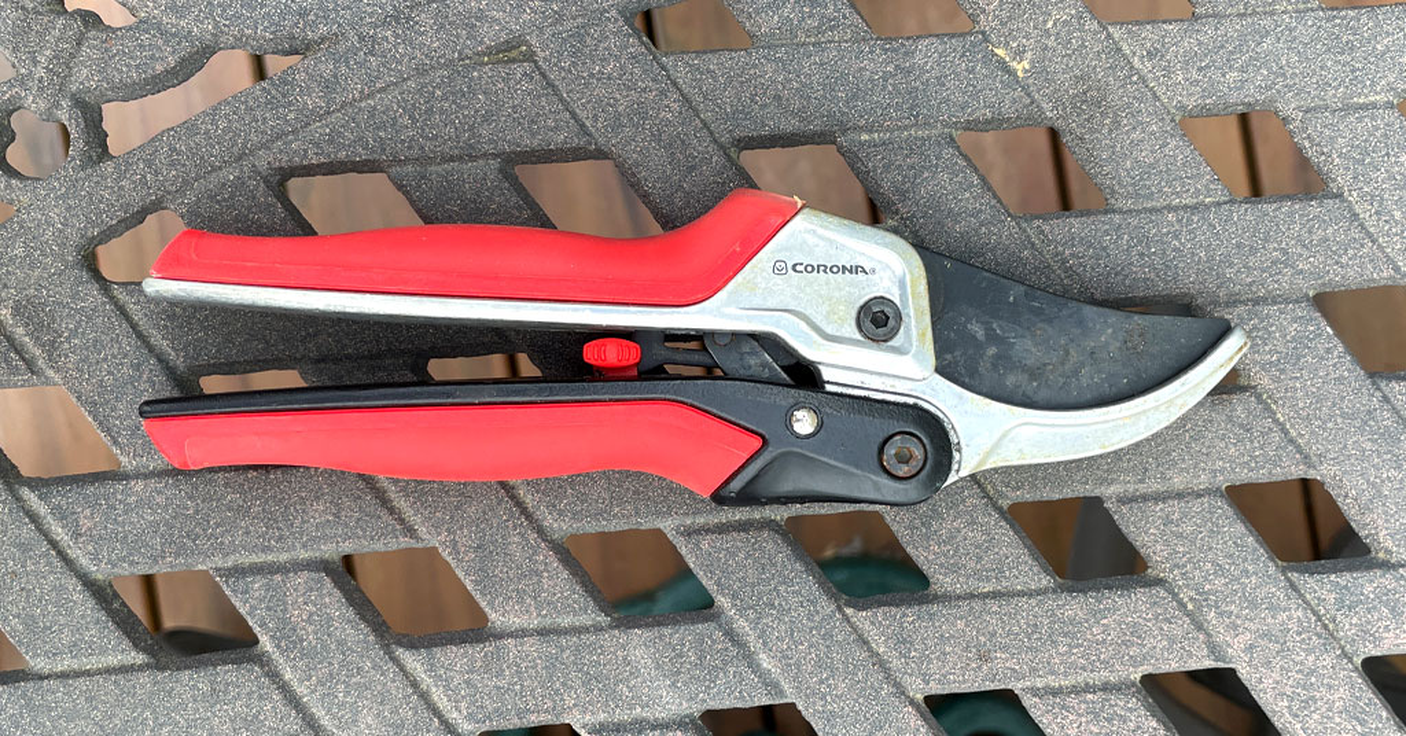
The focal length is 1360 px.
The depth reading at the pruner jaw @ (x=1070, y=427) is 27.0cm.
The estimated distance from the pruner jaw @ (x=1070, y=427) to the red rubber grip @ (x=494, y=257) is 11.7cm.
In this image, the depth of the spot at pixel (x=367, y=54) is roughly 28.9cm.
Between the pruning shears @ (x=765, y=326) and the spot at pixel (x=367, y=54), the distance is 10.5cm.
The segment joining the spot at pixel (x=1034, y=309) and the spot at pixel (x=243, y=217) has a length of 16.6cm.
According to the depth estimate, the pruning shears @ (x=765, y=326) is 26.1cm from the camera.
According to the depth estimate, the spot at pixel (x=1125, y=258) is 29.3cm from the camera.
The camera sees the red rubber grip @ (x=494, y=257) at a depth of 25.5cm.
